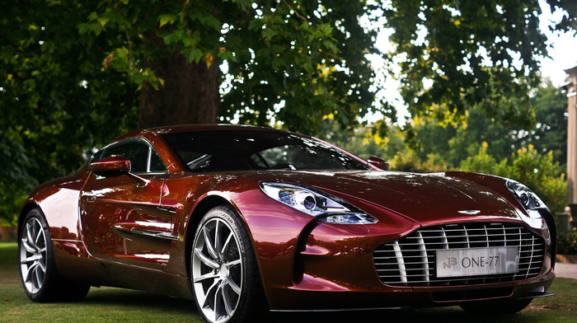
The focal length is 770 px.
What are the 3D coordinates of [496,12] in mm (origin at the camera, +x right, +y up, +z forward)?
(3744, 2677, 13891)

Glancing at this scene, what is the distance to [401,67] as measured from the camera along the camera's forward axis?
1728 centimetres

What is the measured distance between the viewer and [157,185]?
5094 mm

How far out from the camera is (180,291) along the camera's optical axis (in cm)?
481

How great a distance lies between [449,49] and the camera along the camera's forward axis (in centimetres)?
1527

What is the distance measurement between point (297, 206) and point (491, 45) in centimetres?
1179

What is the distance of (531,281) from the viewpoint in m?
4.36

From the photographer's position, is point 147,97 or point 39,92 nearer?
point 147,97

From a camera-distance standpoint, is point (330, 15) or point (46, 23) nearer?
point (46, 23)

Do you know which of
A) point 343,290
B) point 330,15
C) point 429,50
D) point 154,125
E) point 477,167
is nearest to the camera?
point 343,290

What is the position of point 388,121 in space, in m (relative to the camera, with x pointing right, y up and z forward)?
(2.48, 0.99, 19.12)

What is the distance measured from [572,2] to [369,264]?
441 inches

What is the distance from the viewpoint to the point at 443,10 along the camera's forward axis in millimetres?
15047

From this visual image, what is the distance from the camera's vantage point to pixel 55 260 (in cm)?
632

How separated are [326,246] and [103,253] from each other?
236 centimetres

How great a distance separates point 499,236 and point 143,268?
7.67 ft

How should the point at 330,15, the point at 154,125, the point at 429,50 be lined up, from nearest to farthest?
1. the point at 154,125
2. the point at 330,15
3. the point at 429,50

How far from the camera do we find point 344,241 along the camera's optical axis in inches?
151

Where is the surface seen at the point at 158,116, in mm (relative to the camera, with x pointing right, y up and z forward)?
(-1775, 614, 10555)

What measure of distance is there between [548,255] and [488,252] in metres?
0.68

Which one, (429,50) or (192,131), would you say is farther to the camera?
(429,50)

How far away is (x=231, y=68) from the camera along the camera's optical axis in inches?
467

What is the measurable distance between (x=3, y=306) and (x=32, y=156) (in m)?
14.2
